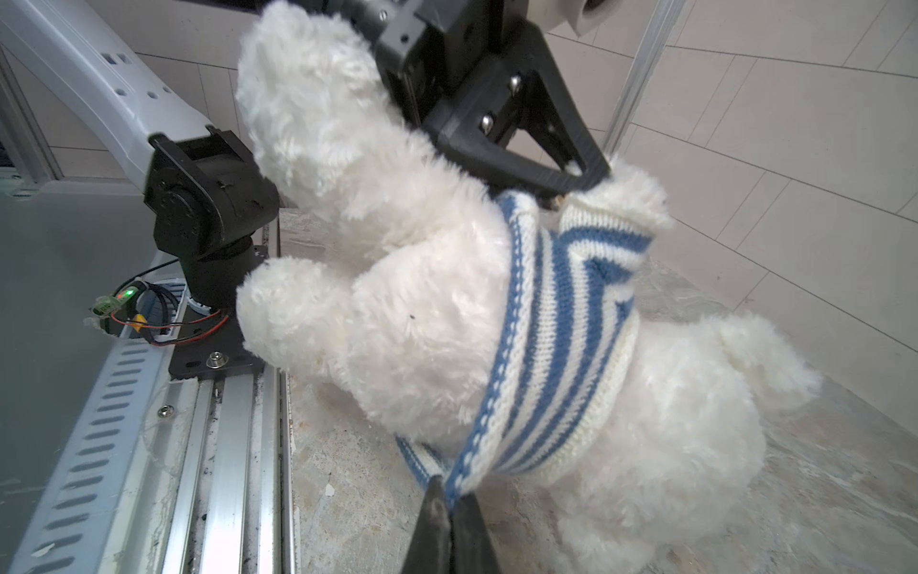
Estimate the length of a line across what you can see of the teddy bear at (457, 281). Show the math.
Real size ≈ 20.9 cm
Endpoints: (258, 165), (763, 461)
Size in pixels = √((763 − 258)² + (461 − 165)²) = 585 px
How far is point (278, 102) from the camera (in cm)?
12.1
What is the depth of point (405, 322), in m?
0.090
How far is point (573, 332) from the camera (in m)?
0.095
